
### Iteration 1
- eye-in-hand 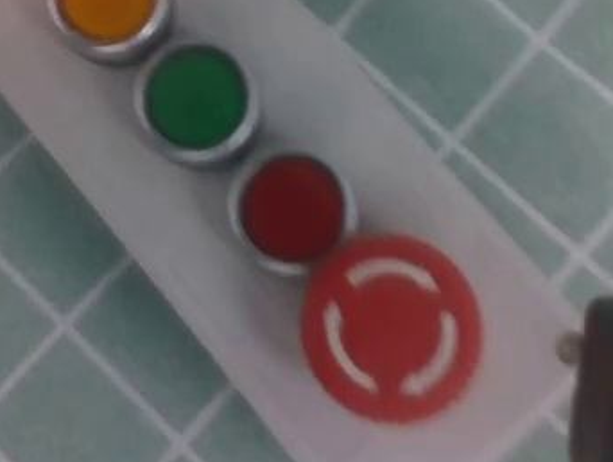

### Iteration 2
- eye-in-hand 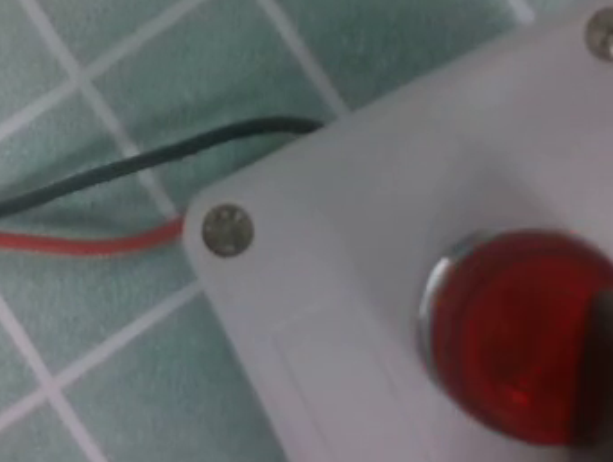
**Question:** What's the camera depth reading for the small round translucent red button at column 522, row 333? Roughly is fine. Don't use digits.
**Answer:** Thirteen centimetres.

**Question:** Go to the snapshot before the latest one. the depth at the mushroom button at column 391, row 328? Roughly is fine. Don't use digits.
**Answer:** Twenty-four centimetres.

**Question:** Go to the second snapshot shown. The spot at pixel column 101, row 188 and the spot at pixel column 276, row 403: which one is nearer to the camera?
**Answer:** The spot at pixel column 276, row 403.

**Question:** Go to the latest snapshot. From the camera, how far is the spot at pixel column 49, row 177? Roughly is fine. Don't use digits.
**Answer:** Twenty-two centimetres.

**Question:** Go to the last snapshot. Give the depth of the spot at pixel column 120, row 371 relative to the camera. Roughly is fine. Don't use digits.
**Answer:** Twenty-two centimetres.

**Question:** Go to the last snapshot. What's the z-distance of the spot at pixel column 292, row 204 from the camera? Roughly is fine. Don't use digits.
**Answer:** Fifteen centimetres.

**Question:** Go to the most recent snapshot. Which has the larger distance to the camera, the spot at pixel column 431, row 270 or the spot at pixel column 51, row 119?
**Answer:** The spot at pixel column 51, row 119.

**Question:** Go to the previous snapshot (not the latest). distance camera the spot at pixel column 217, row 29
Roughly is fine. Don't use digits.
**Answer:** Twenty-six centimetres.

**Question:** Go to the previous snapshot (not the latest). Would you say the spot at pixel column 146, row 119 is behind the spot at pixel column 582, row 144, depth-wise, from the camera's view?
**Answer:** No.

